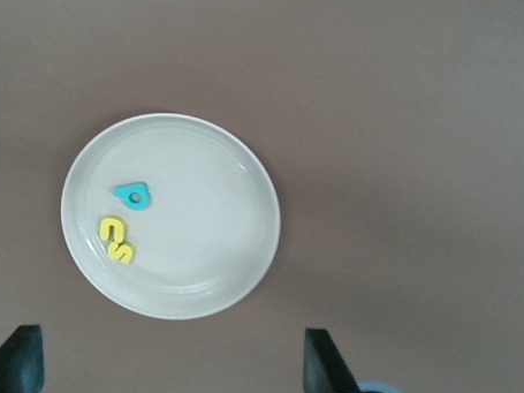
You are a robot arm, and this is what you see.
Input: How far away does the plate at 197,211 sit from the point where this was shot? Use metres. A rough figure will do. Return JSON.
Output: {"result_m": 0.42}
